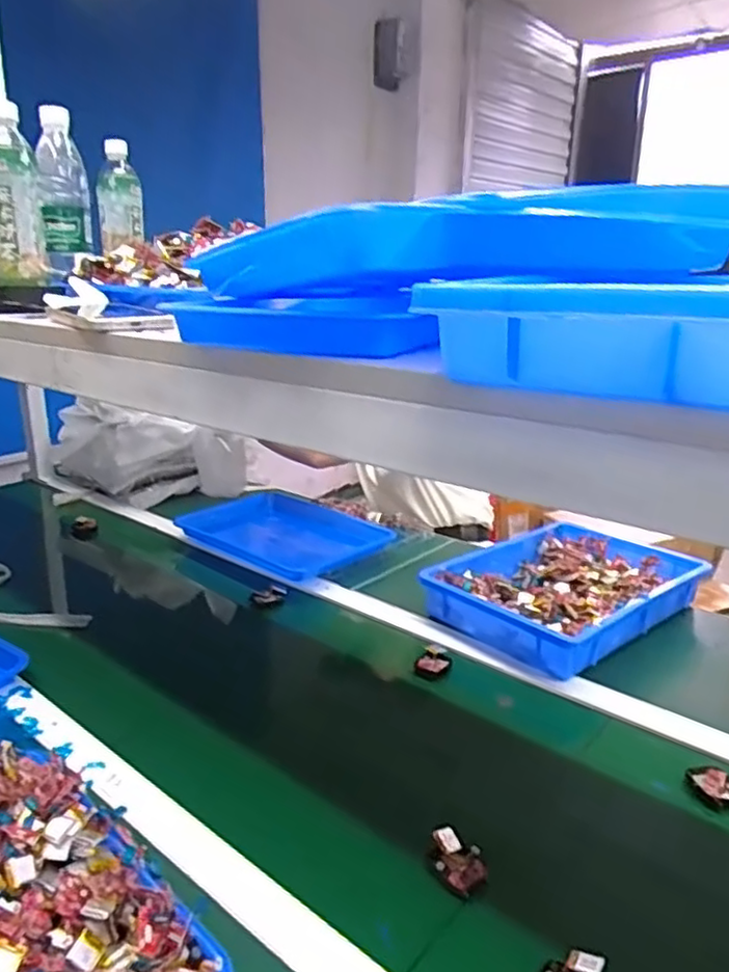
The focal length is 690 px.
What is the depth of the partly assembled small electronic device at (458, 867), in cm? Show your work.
Opposite edges: (432, 832), (484, 884)
Physical span ~ 6.1 cm
Span in pixels = sqrt((484 - 432)**2 + (884 - 832)**2) = 74 px
Depth = focal length * physical span / span in pixels = 690 * 6.1 / 74 = 56.9 cm
